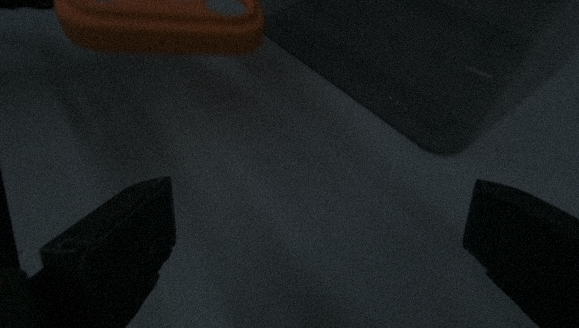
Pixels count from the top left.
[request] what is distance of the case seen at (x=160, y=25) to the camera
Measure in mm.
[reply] 105 mm
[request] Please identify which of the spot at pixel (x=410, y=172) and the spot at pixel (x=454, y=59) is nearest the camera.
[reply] the spot at pixel (x=410, y=172)
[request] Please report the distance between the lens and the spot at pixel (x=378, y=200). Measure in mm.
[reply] 175 mm
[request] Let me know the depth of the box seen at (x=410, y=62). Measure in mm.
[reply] 244 mm
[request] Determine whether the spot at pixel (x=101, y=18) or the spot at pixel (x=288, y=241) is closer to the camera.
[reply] the spot at pixel (x=101, y=18)
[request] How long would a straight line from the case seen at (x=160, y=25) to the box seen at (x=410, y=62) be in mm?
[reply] 204 mm
